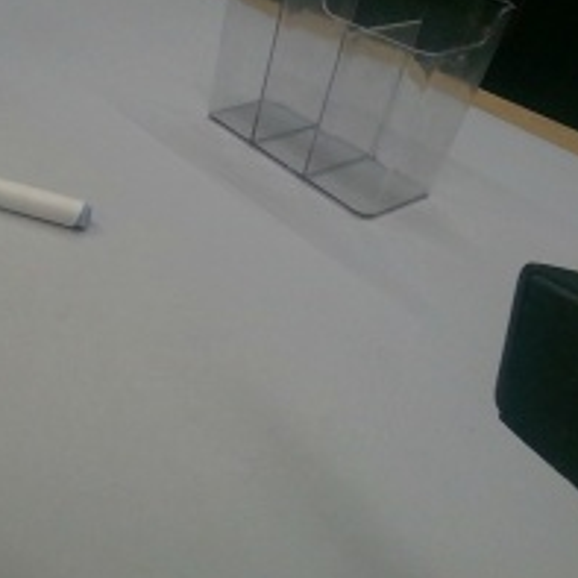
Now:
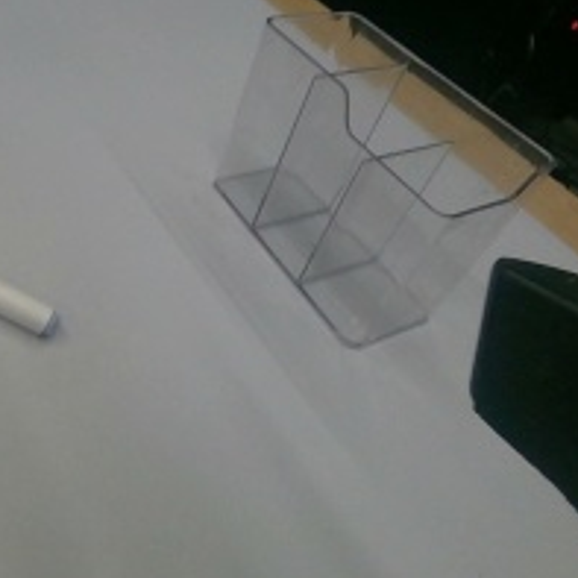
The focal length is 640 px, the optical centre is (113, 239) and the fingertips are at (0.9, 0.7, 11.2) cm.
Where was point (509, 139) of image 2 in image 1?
out of view
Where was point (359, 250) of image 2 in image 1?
[351, 151]
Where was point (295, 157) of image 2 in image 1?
[276, 88]
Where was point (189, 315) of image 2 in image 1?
[208, 208]
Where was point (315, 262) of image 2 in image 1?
[314, 160]
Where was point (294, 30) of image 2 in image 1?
out of view
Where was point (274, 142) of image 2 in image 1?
[254, 79]
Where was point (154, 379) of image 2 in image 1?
[188, 254]
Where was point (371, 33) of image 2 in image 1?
out of view
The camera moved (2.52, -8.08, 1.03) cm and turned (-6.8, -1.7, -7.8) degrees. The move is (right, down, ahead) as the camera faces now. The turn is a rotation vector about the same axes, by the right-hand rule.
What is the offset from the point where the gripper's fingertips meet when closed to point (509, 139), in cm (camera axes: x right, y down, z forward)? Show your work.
In image 1: out of view, so can't triangulate
Depth by eye ≈ 26.7 cm
Right of the camera ≈ 16.7 cm
Down from the camera ≈ -4.2 cm
From the fingertips = (right, down, depth) − fingertips = (16.7, -4.2, 26.7) − (0.9, 0.7, 11.2) = (15.8, -4.9, 15.5) cm
Is that point where the fingertips would close? no
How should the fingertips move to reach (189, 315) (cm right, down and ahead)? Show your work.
In image 1: (208, 208)
Lens distortion: small
Without the rotation = (208, 208) rotated by (6.8, 1.7, 7.8) degrees = (237, 146)
Shift in y = 146 − 315 = -169 px
Pixels from centre = 146 − 239 = -93 px
Depth = (focal length × move down − pixels from centre × move ahead) / shift = (640 × (-8.08) − (-93) × 1.03) / (-169) = (-5171.2 − (-95.79)) / (-169) = -5075.41 / (-169) = 30.0 cm
Right of the camera = (x − centre x) × depth / focal length = (189 − 113) × 30.0 / 640 = 3.6 cm
Down from the camera = (y − centre y) × depth / focal length = (315 − 239) × 30.0 / 640 = 3.6 cm
From the fingertips = (right, down, depth) − fingertips = (3.6, 3.6, 30.0) − (0.9, 0.7, 11.2) = (2.7, 2.9, 18.8) cm
Is that point where the fingertips would close? no
